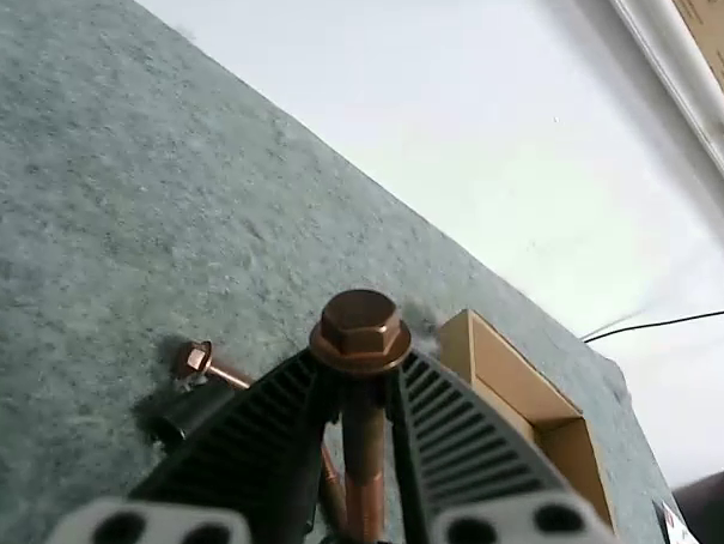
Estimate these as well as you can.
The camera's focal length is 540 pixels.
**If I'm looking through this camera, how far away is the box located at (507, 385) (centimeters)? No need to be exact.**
That's 44 cm.

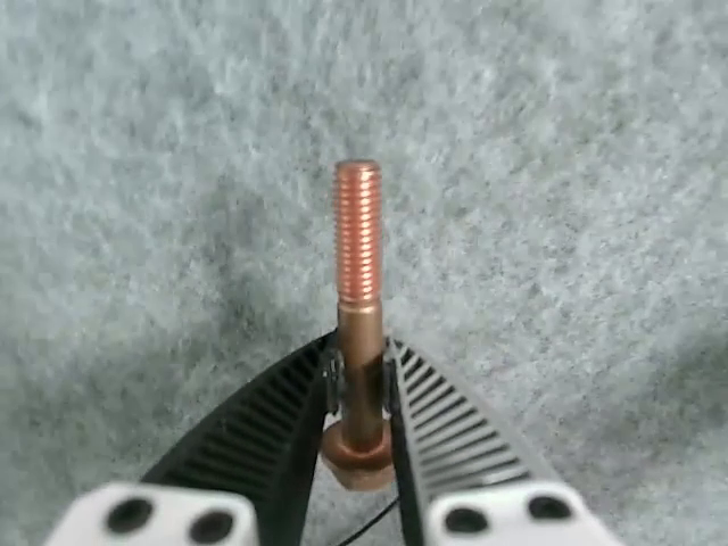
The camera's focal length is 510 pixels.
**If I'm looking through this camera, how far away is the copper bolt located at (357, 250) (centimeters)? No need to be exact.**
That's 11 cm.

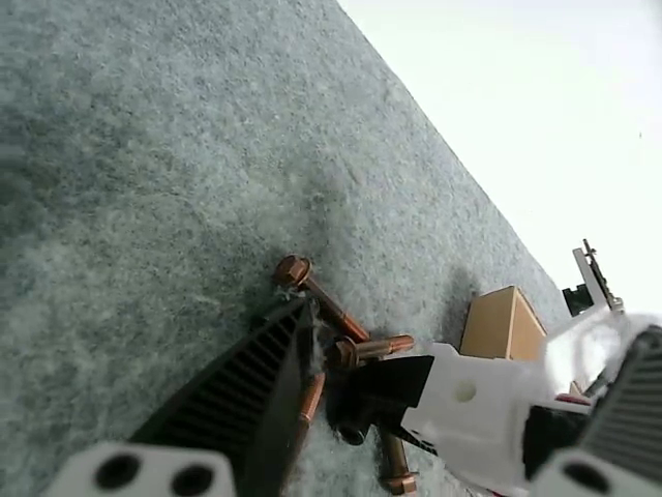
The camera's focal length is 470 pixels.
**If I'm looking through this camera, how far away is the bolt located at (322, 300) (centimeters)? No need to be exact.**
That's 24 cm.

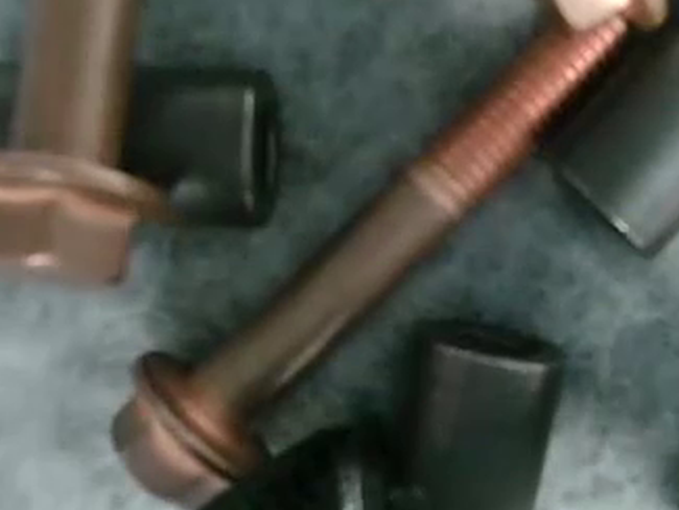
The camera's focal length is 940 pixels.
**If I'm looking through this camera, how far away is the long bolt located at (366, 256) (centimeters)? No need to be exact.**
That's 10 cm.

